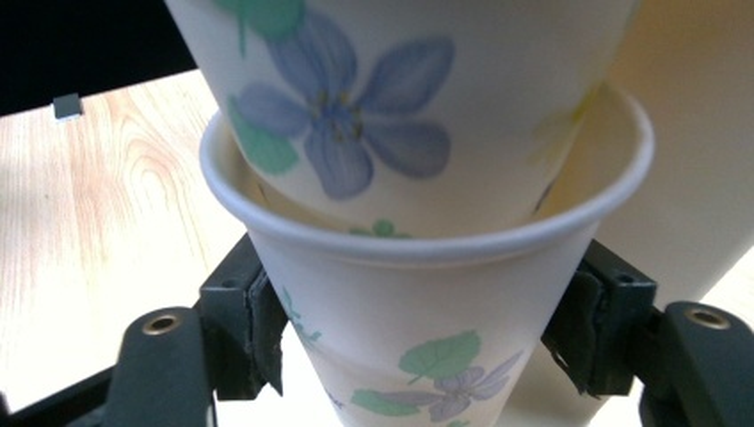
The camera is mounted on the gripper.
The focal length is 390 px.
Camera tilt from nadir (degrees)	47
